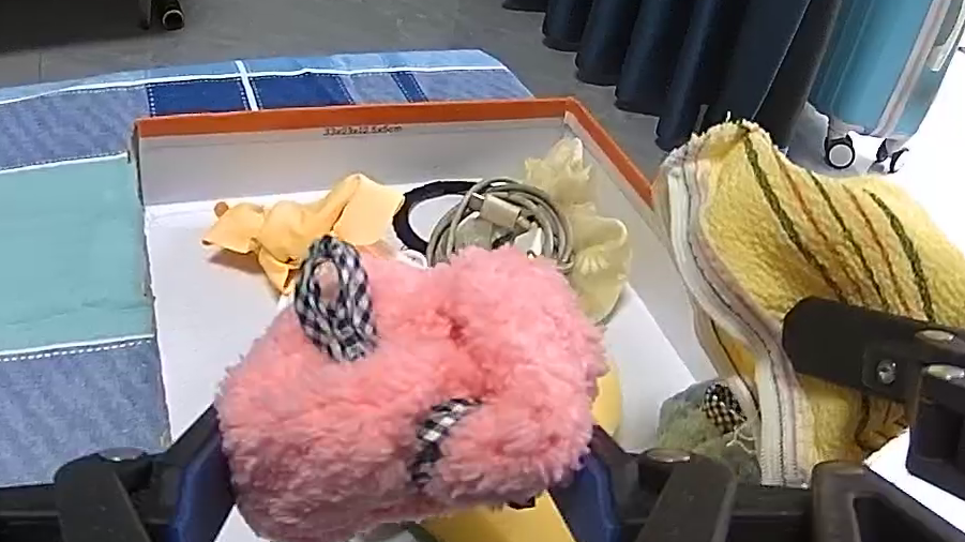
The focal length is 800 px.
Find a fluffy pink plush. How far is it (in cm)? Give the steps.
Pixel: (318, 434)
Opposite edges: (221, 432), (601, 340)
Apparent size = √((601 - 221)² + (432 - 340)²) = 391 px
Real size ≈ 6.1 cm
Depth = focal length × real size / apparent size = 800 × 6.1 / 391 = 12.5 cm
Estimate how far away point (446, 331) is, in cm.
12.5
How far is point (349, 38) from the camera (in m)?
1.428
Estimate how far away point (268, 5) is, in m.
1.480
